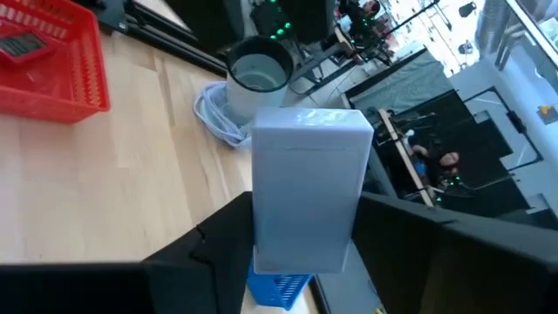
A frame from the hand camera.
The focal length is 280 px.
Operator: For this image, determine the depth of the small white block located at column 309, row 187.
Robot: Around 0.090 meters
